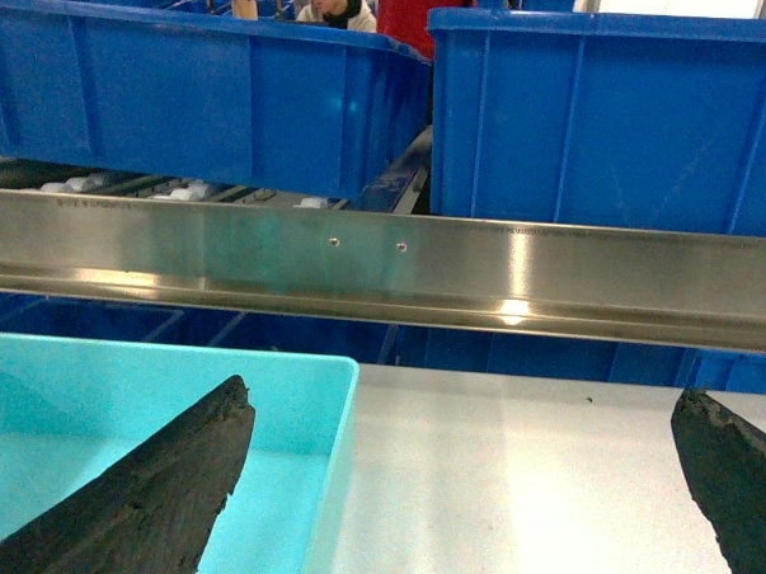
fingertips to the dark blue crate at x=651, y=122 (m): 0.342
